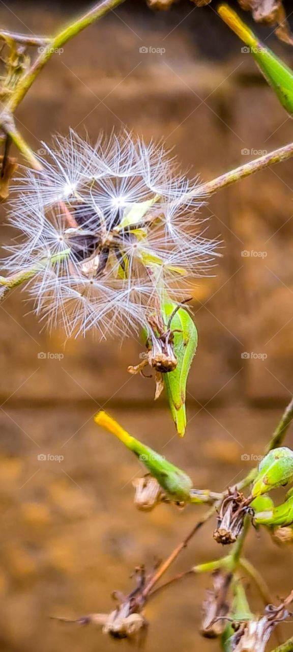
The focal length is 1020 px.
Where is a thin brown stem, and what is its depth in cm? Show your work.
Pixel: (178, 550)
Edge pixels: (143, 595), (217, 503)
Size in the image = sqrt((217 - 143)^2 + (595 - 503)^2) = 118 px
Physical size: about 1.3 cm
Depth = focal length * physical size / size in the image = 1020 * 1.3 / 118 = 11.2 cm
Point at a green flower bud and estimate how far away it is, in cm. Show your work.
Pixel: (151, 461)
Edge pixels: (98, 412), (188, 495)
Size in the image = sqrt((188 - 98)^2 + (495 - 412)^2) = 122 px
Physical size: about 1.3 cm
Depth = focal length * physical size / size in the image = 1020 * 1.3 / 122 = 10.9 cm
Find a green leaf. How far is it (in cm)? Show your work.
Pixel: (183, 362)
Edge pixels: (179, 435), (180, 307)
Size in the image = sqrt((180 - 179)^2 + (435 - 307)^2) = 128 px
Physical size: about 1.3 cm
Depth = focal length * physical size / size in the image = 1020 * 1.3 / 128 = 10.4 cm
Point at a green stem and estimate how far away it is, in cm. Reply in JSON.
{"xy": [256, 579], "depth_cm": 12.0}
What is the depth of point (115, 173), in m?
0.114
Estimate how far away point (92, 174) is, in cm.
11.2
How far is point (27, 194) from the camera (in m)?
0.115
